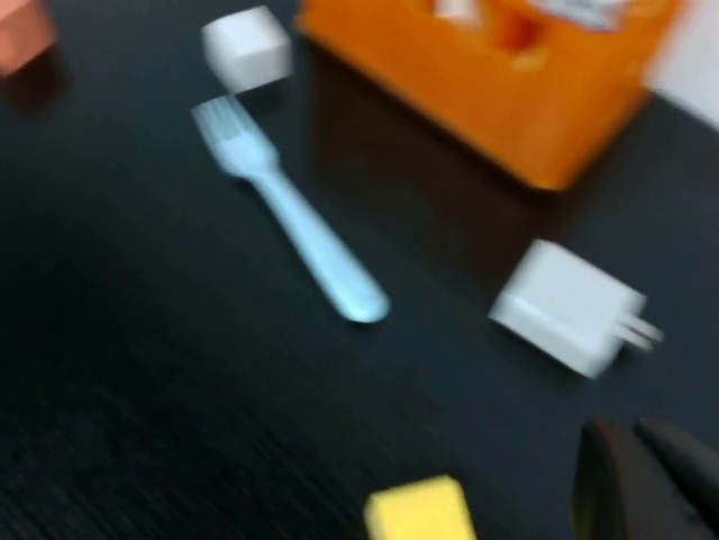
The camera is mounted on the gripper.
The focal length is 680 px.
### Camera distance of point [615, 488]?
9.5 centimeters.

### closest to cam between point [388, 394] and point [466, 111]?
Point [388, 394].

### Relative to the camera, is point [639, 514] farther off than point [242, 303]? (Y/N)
N.

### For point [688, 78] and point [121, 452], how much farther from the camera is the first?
12.6 centimeters.

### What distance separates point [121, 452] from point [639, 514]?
27.1 centimeters.

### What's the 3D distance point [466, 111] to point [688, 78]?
15.5 centimeters.

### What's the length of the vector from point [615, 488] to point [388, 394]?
24.3 centimeters.

